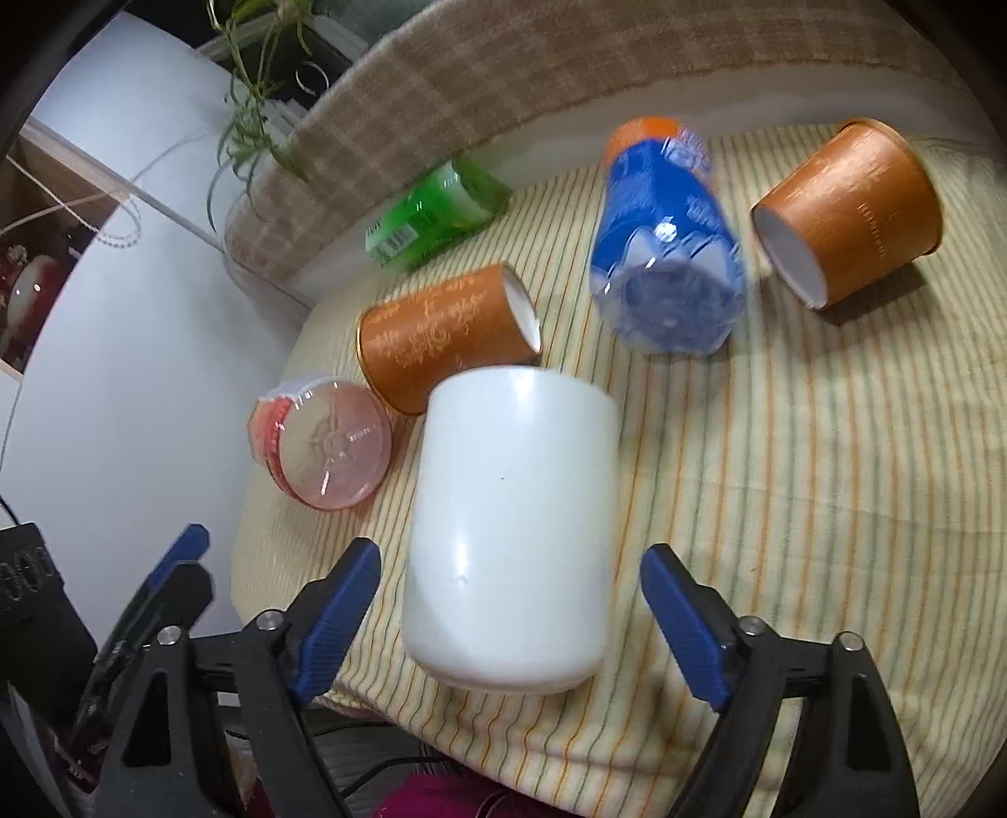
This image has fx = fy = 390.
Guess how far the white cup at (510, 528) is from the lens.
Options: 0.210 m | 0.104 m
0.104 m
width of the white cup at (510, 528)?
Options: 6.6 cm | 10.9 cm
6.6 cm
